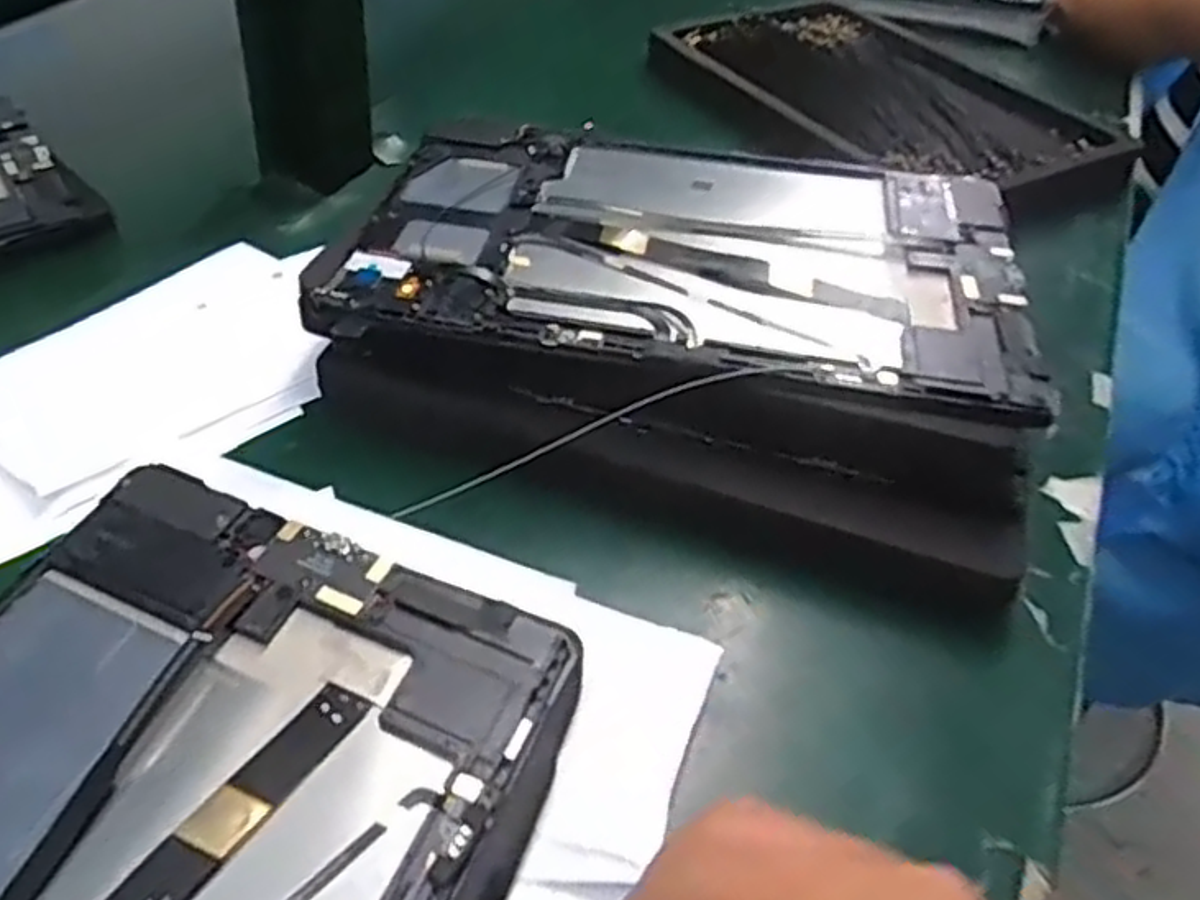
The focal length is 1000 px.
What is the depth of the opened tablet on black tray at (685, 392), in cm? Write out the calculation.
Endpoints: (306, 266), (1055, 417)
Physical span ≈ 29.0 cm
Span in pixels = √((1055 - 306)² + (417 - 266)²) = 764 px
Depth = focal length · physical span / span in pixels = 1000 · 29.0 / 764 = 38.0 cm
